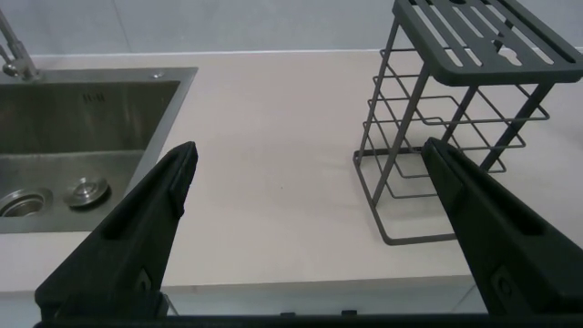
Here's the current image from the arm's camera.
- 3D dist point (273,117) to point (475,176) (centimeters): 37.6
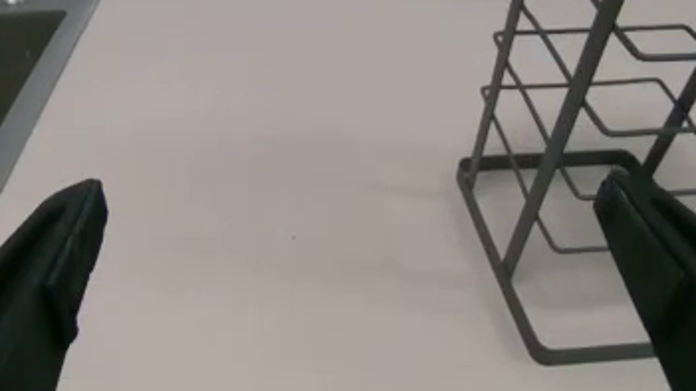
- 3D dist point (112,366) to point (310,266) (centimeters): 10.9
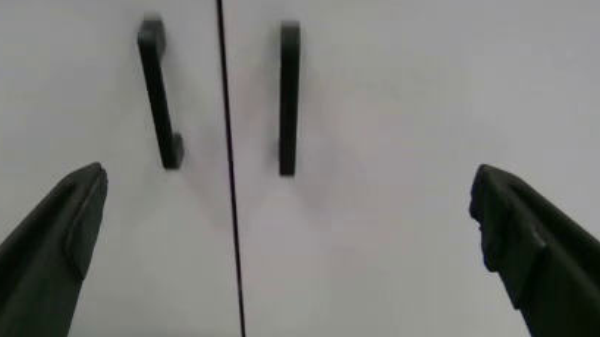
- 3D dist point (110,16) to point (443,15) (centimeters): 18.4
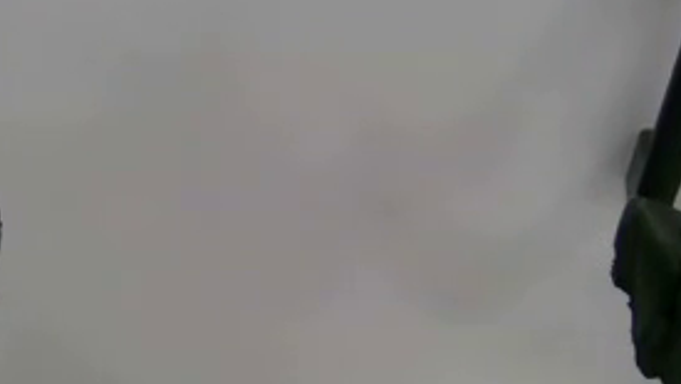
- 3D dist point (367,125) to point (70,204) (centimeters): 13.6
